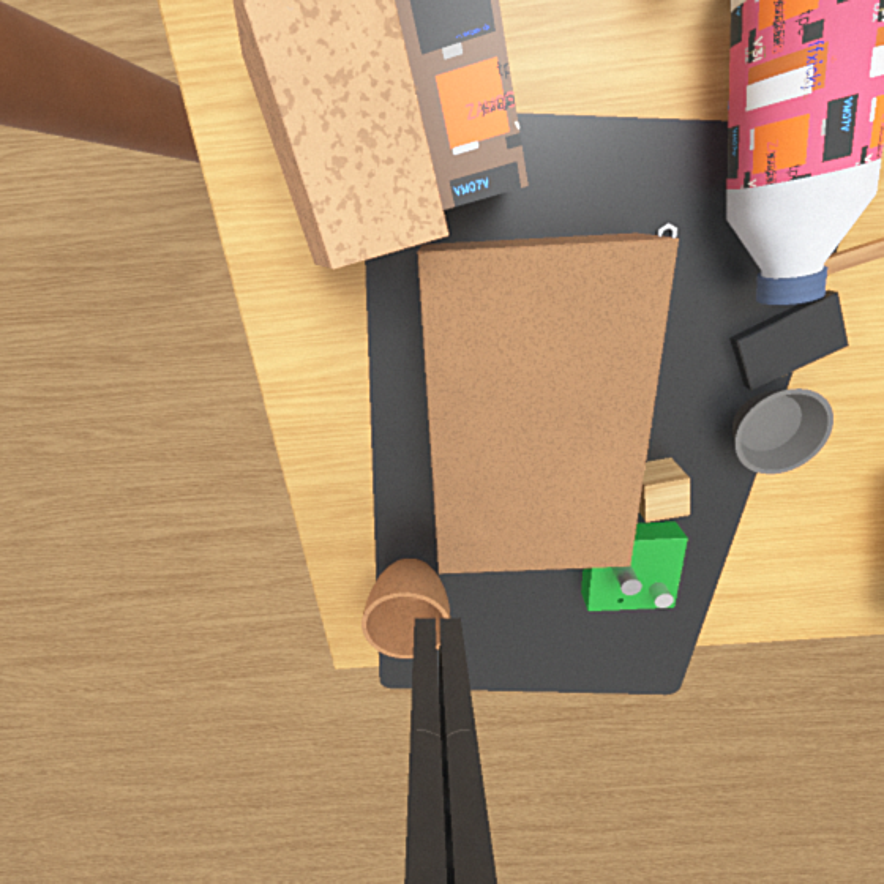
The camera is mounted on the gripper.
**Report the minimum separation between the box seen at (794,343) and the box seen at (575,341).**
approx. 64 mm

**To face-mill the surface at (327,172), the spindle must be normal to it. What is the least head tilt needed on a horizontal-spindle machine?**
approx. 72°

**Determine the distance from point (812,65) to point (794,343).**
approx. 147 mm

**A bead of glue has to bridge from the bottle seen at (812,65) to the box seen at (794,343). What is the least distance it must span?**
approx. 20 mm

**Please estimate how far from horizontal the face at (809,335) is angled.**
approx. 0°

